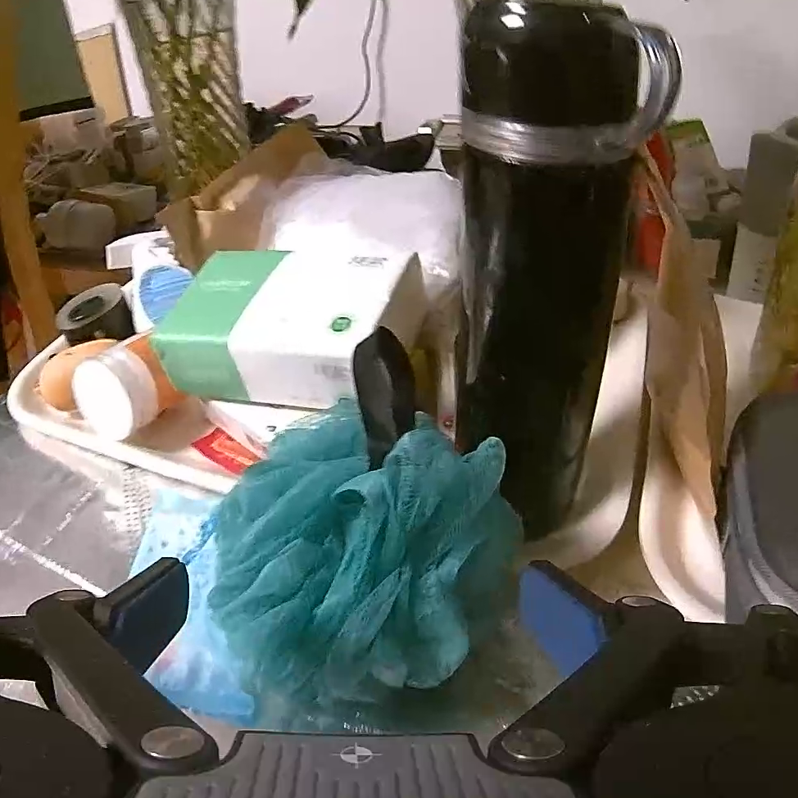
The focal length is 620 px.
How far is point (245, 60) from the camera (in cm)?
90.1
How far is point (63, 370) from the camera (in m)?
0.375
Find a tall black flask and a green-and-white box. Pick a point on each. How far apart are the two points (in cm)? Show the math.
Tall black flask: at (557, 126), depth ≈ 16.4 cm
Green-and-white box: at (265, 326), depth ≈ 29.9 cm
Gap in the image plane ≈ 11.4 cm
Depth gap = 29.9 - 16.4 = 13.5 cm
Distance = sqrt(gap in the image plane^2 + depth gap^2) = sqrt(11.4^2 + 13.5^2) = 17.7 cm
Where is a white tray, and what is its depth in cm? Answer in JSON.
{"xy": [680, 544], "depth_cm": 26.5}
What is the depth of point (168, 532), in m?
0.301
